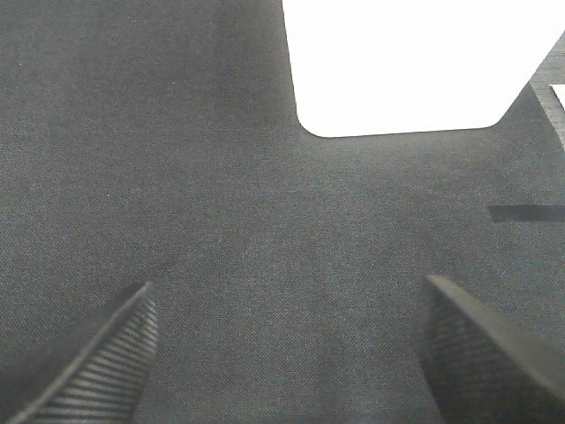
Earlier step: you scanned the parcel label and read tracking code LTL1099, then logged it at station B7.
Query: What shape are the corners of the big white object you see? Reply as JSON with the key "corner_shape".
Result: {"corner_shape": "rounded"}
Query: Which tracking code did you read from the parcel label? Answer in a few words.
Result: LTL1099
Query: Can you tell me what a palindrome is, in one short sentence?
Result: A palindrome is a word or phrase that reads the same forwards and backwards.
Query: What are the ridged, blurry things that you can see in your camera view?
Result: They look like the two fingers of my own gripper.
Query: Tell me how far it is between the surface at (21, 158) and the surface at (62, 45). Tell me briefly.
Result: It comes to 16.7 cm.
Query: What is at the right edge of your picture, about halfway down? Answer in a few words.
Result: A dark strip
